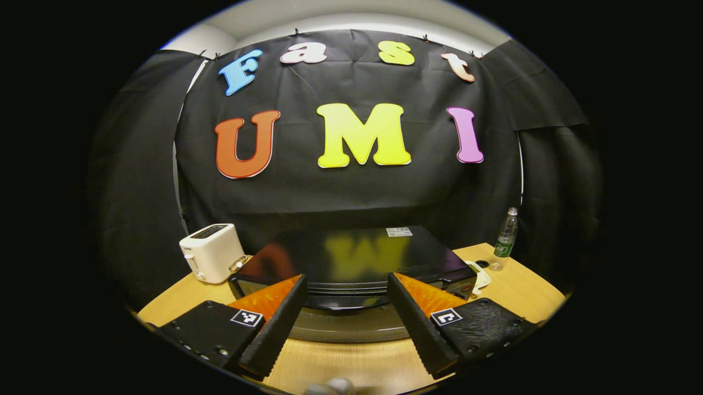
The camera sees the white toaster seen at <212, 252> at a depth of 333 mm.
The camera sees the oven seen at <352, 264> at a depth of 214 mm.
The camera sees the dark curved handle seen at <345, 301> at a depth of 150 mm.
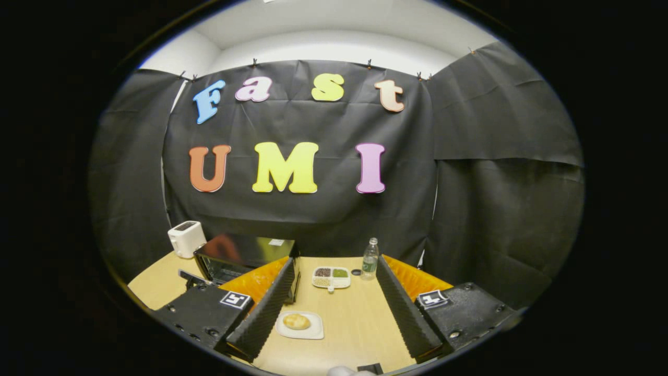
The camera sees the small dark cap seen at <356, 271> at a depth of 695 mm.
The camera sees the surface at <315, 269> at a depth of 699 mm.
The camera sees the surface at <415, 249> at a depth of 991 mm.
